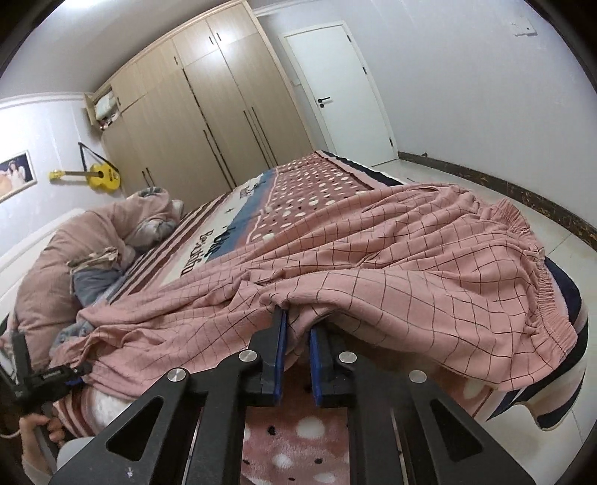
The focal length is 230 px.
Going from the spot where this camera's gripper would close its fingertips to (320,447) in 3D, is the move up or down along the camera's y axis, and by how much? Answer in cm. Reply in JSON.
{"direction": "down", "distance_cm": 9.1}

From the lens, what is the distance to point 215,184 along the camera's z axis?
212.0cm

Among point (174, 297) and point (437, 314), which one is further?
point (174, 297)

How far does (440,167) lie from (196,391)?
236.5 centimetres

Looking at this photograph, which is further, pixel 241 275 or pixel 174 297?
pixel 174 297

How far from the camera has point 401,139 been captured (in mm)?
2292

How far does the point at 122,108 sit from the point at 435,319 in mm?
2938

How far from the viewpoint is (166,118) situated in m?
1.739

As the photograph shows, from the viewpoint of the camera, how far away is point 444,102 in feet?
3.983

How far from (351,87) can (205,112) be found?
1.703 metres

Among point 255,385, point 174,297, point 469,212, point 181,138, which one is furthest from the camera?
point 181,138

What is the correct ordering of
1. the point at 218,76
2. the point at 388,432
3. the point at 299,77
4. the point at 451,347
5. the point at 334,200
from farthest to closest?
the point at 299,77
the point at 218,76
the point at 334,200
the point at 451,347
the point at 388,432

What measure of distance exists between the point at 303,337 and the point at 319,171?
0.731 meters

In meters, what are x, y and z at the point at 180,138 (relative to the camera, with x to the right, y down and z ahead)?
(-1.117, -1.131, 1.862)

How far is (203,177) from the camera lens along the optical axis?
6.804 feet

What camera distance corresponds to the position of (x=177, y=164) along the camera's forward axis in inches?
78.08

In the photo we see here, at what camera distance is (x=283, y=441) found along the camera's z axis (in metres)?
0.122

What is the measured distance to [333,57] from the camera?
1.958 metres

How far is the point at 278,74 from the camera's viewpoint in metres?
1.648

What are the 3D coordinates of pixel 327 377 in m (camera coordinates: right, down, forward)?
(0.011, 0.042, 0.069)

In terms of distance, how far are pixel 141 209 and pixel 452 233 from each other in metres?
1.263

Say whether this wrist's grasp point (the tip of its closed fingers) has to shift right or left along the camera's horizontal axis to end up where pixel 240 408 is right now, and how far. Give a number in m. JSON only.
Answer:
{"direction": "left", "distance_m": 0.017}

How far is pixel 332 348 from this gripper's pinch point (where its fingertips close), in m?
0.049

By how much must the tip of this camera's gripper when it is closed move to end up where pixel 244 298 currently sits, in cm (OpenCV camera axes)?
(-4.7, 0.5, 7.9)

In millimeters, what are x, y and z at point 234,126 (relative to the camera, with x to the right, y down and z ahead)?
(-554, -1191, 1863)

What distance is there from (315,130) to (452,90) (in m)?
1.661

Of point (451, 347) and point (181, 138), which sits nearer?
point (451, 347)
